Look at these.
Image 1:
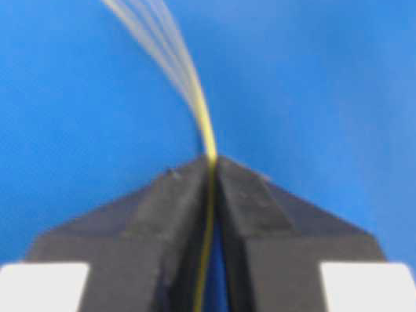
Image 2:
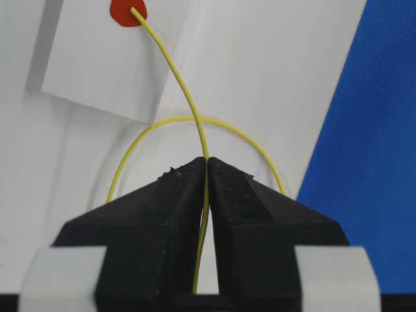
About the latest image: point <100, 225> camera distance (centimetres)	7.6
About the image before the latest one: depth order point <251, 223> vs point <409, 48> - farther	point <409, 48>
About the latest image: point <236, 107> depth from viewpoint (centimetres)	21.8
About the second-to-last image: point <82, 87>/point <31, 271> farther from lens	point <82, 87>
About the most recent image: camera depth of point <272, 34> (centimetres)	21.3
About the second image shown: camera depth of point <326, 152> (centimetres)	23.1
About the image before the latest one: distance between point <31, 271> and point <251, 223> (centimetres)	3.8
